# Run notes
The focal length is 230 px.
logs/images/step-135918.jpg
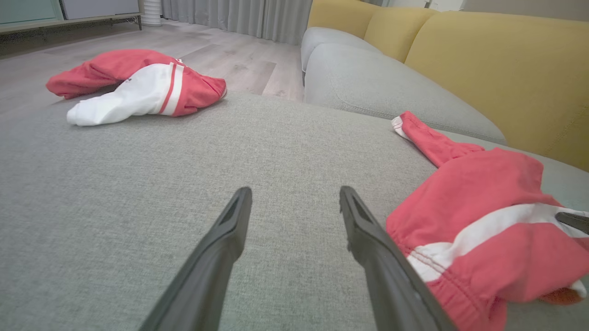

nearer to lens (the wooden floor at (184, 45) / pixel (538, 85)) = pixel (538, 85)
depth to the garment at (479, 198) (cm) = 17.6
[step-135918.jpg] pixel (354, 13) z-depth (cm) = 230.9
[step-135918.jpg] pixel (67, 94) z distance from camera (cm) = 28.9
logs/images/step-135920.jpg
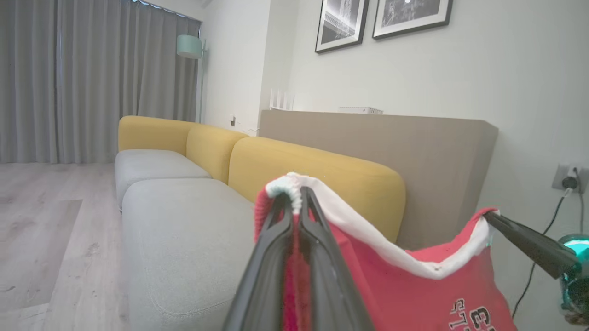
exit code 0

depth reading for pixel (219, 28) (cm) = 259.4
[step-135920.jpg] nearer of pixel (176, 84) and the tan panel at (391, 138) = tan panel at (391, 138)
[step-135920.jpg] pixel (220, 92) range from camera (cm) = 258.6
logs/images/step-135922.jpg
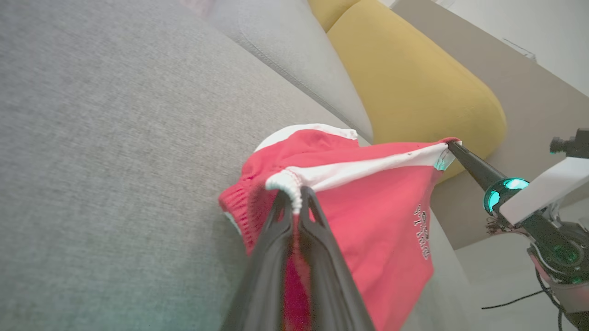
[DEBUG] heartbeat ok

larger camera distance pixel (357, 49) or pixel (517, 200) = pixel (357, 49)
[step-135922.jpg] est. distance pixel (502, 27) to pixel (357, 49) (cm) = 86.9
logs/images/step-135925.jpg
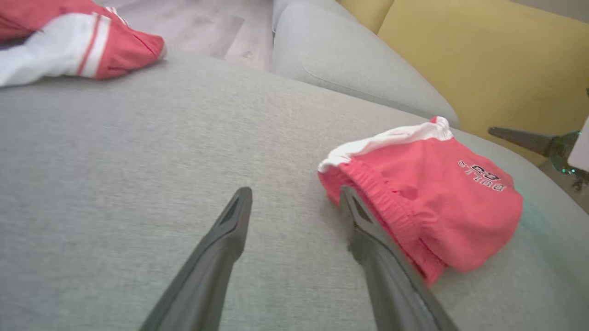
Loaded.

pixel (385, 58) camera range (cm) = 79.9
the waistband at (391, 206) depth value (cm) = 15.5
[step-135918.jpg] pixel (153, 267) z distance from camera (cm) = 13.5
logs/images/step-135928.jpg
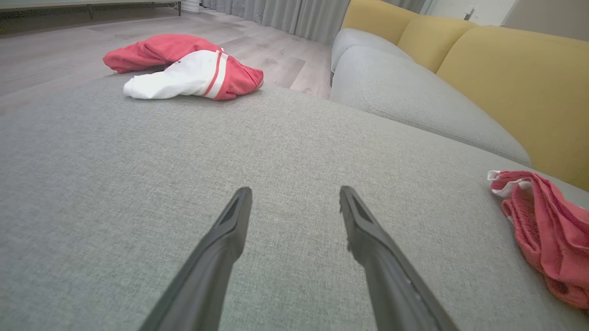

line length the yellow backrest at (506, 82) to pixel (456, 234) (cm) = 103.3
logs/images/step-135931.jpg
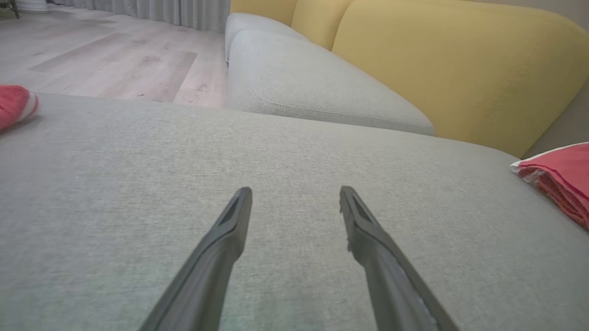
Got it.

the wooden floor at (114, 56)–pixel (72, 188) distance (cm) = 185.1
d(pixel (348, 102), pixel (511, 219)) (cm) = 40.8
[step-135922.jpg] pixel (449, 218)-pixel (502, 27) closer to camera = pixel (449, 218)
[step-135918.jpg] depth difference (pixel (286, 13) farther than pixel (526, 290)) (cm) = 297.4
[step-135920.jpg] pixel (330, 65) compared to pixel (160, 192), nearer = pixel (160, 192)
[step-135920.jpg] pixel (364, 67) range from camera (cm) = 140.6
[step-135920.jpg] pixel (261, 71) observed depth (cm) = 184.4
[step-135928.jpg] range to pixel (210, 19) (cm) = 263.7
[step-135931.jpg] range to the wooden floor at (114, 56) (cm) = 143.1
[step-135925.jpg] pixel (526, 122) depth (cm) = 59.7
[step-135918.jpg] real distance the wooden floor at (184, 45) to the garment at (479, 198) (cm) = 257.9
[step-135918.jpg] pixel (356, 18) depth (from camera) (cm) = 233.4
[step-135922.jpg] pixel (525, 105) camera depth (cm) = 75.5
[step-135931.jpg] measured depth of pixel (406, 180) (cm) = 23.4
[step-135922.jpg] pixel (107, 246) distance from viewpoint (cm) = 9.5
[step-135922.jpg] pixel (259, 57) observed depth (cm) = 48.0
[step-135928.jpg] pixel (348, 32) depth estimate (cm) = 204.7
